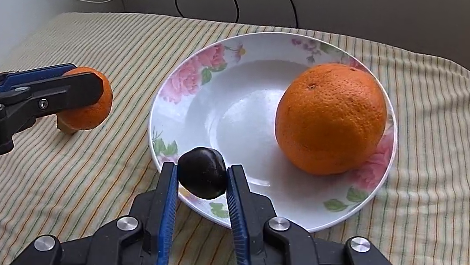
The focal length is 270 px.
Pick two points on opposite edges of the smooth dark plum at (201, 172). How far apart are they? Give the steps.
Physical span ≈ 2.4 cm
Opposite edges: (199, 146), (204, 199)
Apparent span = √((204 - 199)² + (199 - 146)²) = 53 px
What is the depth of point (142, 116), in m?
0.240
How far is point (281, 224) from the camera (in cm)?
7.5
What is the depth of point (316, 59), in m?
0.218
